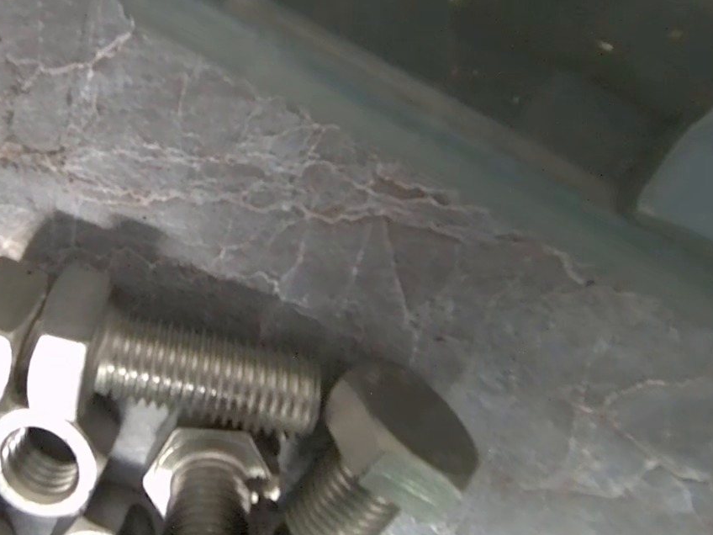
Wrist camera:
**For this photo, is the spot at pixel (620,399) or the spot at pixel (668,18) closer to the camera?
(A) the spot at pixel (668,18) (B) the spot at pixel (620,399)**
A

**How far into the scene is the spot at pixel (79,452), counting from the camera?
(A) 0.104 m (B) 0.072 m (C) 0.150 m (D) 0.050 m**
A

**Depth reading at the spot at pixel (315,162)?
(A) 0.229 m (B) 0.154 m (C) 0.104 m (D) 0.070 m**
C

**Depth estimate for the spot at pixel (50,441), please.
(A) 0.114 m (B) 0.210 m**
A

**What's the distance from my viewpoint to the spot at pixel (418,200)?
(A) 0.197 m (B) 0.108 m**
B

